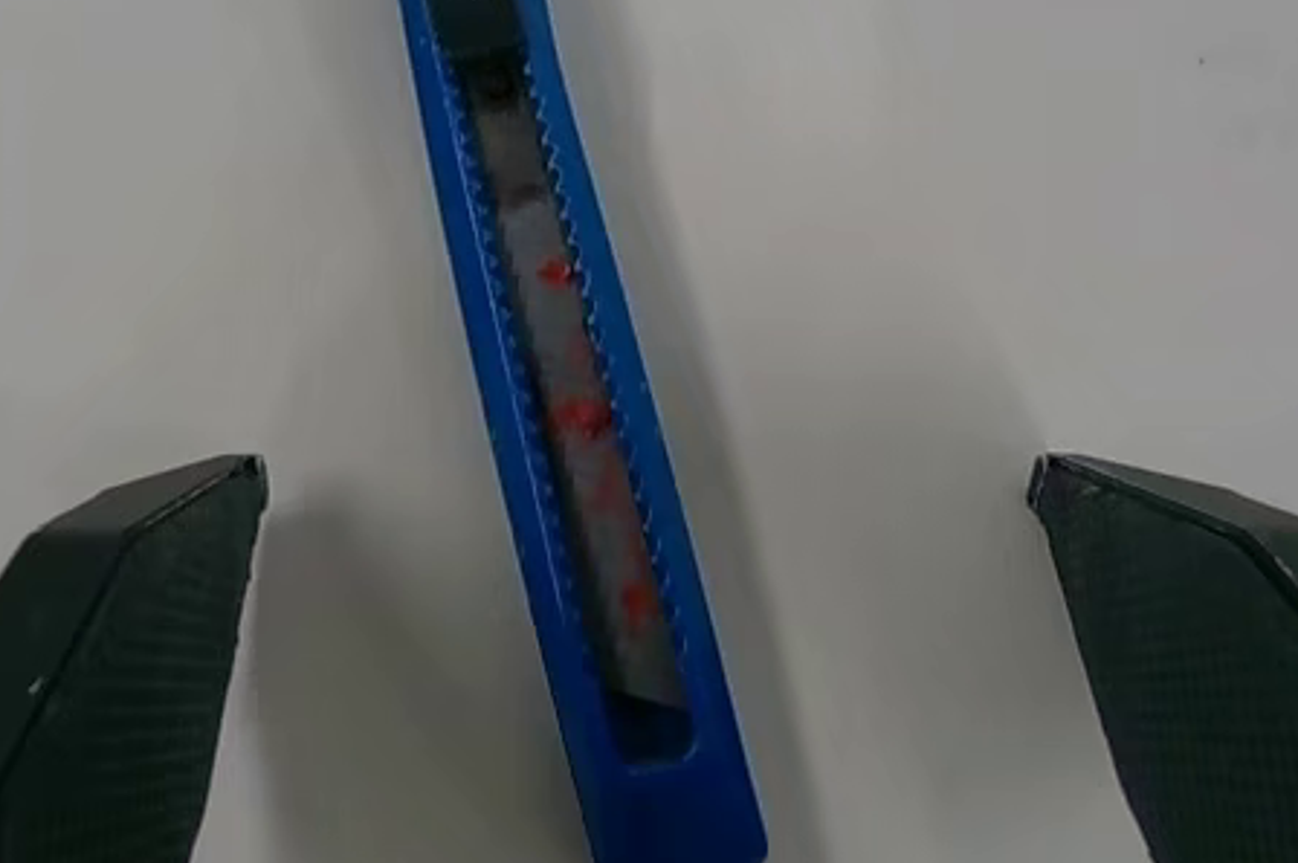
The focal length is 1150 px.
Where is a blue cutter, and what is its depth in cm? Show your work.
Location: (578, 450)
Edges: (480, 378), (637, 338)
Apparent span = sqrt((637 - 480)^2 + (378 - 338)^2) = 162 px
True span: about 1.5 cm
Distance = focal length * true span / apparent span = 1150 * 1.5 / 162 = 10.6 cm
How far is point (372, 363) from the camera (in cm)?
11.7
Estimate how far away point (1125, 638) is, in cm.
8.6
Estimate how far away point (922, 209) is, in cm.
12.0
